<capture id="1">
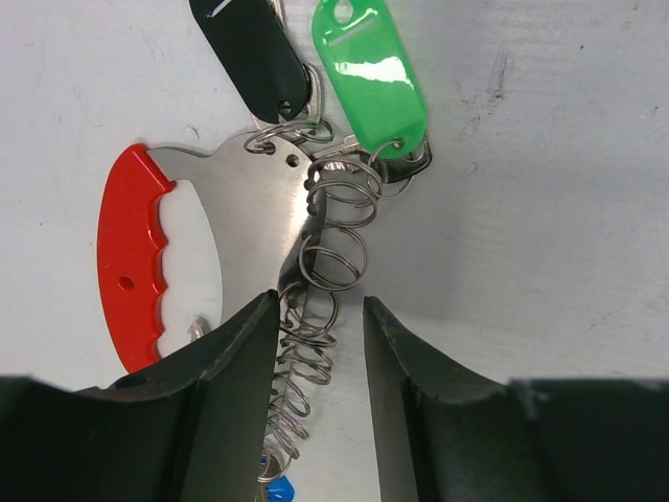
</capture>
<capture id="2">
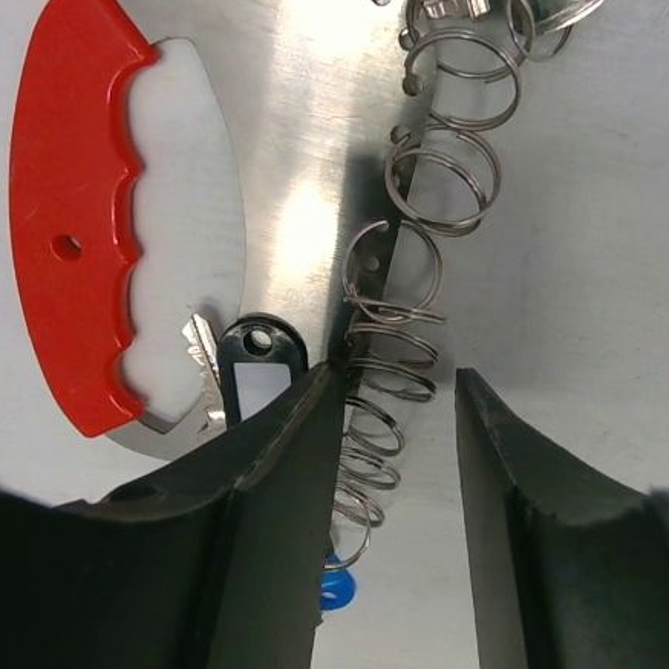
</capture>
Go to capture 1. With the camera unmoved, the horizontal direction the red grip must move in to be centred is right.
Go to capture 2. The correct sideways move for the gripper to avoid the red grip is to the right.
